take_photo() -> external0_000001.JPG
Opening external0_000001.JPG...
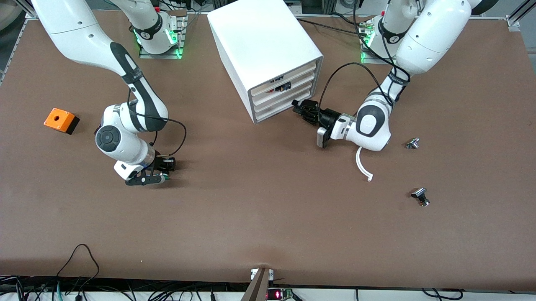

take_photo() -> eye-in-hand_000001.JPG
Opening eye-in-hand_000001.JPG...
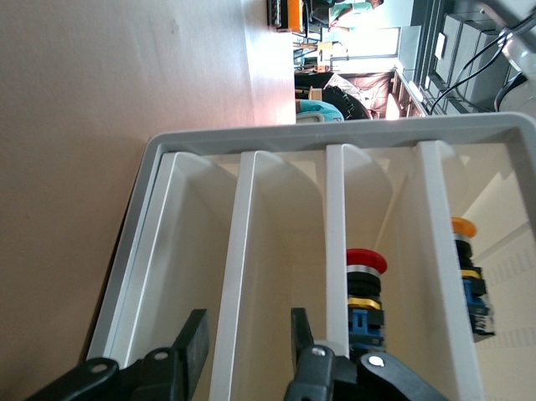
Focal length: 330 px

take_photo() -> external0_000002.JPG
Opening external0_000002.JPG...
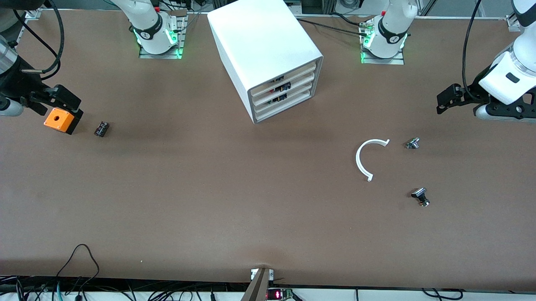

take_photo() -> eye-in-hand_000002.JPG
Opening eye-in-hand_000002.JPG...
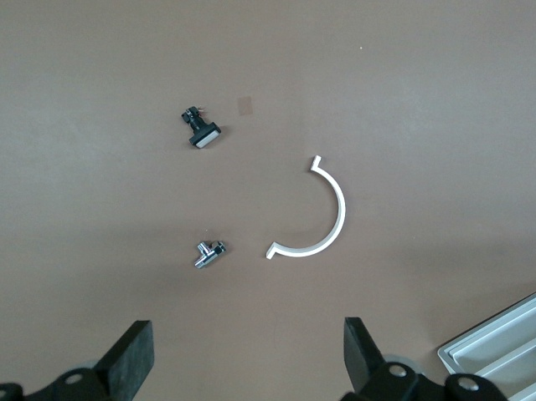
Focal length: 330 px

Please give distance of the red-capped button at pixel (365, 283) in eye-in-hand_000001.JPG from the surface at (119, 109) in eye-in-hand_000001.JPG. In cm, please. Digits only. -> 20.9
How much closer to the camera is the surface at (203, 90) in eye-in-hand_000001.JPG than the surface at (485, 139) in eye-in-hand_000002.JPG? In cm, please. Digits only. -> 16.5
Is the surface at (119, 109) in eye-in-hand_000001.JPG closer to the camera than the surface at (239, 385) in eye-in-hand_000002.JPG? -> Yes.
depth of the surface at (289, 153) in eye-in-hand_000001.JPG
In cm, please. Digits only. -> 26.1
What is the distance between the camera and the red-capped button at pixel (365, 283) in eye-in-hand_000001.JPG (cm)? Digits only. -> 21.1
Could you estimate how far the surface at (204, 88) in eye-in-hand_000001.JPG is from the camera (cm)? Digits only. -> 39.1
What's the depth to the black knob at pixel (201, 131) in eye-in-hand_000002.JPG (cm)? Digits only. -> 53.1
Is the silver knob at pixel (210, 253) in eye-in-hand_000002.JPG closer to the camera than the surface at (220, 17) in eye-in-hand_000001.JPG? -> No.
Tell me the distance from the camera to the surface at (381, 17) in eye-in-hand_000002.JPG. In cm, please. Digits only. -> 53.3
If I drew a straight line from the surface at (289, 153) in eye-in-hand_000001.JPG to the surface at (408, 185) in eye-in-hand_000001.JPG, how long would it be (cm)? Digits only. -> 10.0
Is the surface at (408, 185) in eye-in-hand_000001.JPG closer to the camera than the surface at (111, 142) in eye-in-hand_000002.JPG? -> Yes.
